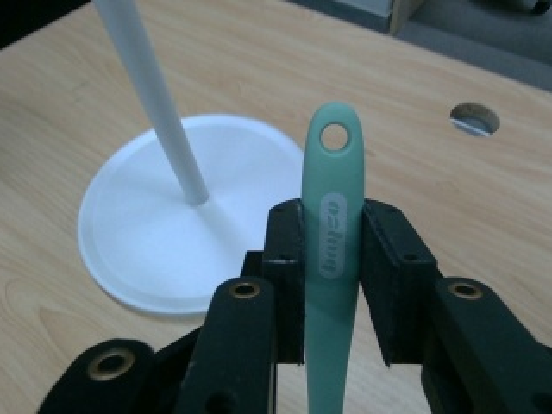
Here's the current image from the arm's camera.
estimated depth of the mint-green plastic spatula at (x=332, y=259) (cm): 9.2
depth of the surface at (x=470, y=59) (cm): 136.8
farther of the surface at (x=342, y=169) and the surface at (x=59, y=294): surface at (x=59, y=294)
